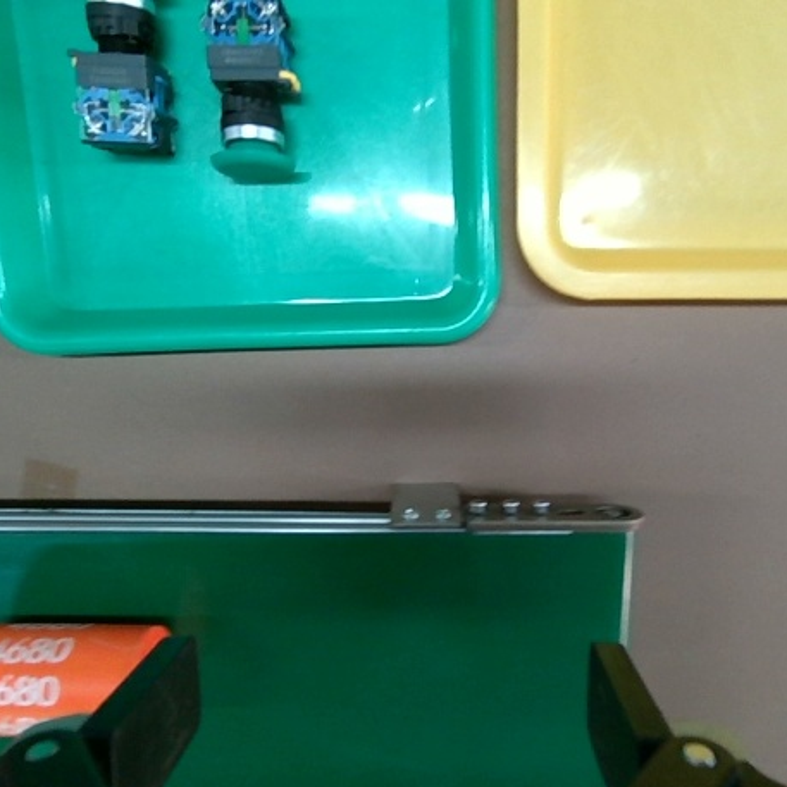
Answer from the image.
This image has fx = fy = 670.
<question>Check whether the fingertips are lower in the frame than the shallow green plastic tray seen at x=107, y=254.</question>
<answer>Yes.</answer>
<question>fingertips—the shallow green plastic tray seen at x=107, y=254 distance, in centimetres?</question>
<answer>Roughly 28.1 centimetres.</answer>
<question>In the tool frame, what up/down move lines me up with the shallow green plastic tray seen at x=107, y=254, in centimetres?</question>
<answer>It's 12.2 centimetres up.</answer>
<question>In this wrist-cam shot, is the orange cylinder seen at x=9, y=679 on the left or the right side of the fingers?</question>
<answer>left</answer>
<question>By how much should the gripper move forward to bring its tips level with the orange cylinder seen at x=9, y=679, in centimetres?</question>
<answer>11.2 centimetres from the fingertips.</answer>
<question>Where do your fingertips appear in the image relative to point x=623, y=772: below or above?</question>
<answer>In the image, the fingertips are above point x=623, y=772.</answer>
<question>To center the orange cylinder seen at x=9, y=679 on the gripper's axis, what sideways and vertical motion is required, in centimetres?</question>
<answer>Move 17.3 centimetres left and 6.6 centimetres down.</answer>
